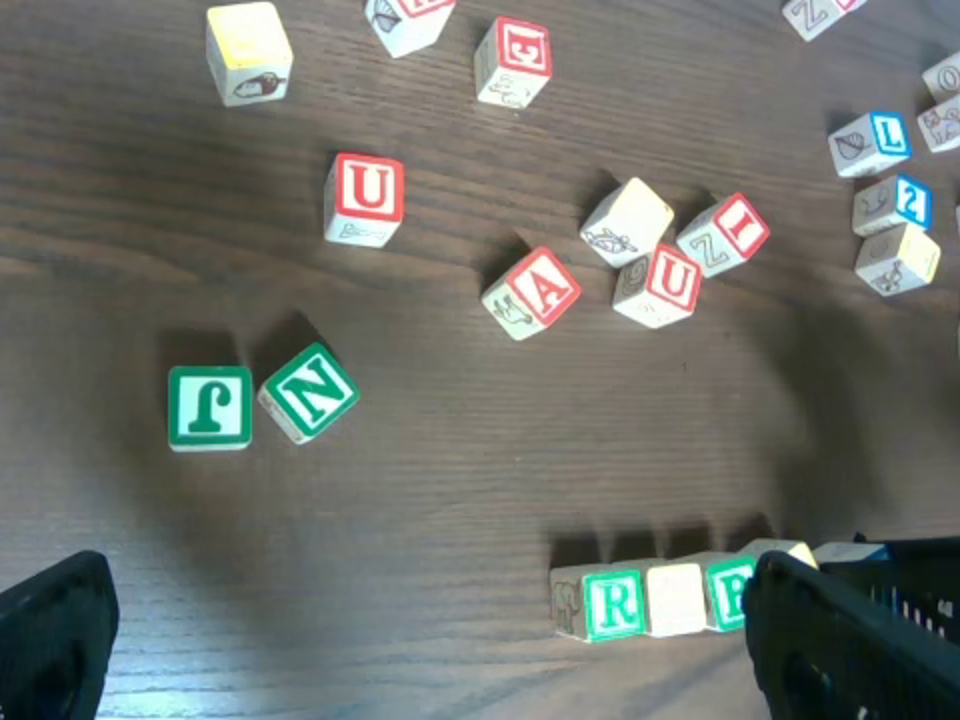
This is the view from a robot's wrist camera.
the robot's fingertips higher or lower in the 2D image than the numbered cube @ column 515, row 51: Lower
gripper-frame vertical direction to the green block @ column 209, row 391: Down
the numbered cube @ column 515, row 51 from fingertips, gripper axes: Right: 5cm, up: 7cm, forward: 29cm
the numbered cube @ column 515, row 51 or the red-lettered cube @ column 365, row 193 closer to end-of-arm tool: The red-lettered cube
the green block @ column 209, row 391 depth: 25cm
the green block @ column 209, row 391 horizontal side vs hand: Left
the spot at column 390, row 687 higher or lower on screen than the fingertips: Lower
